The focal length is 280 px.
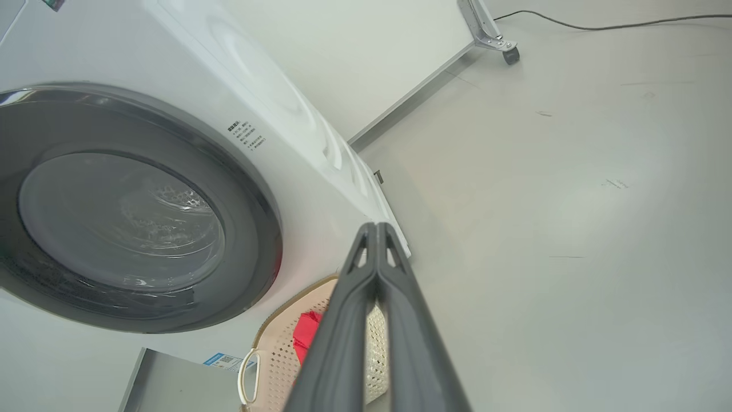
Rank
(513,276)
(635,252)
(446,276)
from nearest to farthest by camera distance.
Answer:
(635,252), (513,276), (446,276)

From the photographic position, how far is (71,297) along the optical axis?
0.426 m

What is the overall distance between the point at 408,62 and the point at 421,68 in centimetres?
5.1

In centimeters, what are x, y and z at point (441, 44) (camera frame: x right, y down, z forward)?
(24.9, -50.2, 87.0)

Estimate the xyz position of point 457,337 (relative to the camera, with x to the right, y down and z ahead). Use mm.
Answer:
(165, 231, 486)

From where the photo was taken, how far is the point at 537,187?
0.576m

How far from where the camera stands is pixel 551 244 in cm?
48.5

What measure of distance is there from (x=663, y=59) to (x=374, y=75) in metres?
0.707

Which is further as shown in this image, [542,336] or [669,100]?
[669,100]

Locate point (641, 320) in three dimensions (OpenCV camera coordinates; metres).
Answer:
(0.360, 0.149, 0.344)

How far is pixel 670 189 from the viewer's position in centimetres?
41.5

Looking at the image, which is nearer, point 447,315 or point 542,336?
point 542,336

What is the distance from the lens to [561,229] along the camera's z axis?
0.491 metres

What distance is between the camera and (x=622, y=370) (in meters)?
0.327

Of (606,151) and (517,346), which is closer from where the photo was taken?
(517,346)

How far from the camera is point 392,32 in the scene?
837mm

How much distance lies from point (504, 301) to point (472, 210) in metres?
0.232

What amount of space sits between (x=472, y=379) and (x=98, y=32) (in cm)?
63.1

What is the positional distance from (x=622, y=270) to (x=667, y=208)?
0.123 meters

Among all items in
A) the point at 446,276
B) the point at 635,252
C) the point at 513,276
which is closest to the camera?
the point at 635,252

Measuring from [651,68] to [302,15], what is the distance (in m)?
0.853

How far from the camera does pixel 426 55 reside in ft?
2.908

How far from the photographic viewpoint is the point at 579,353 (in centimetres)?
36.6
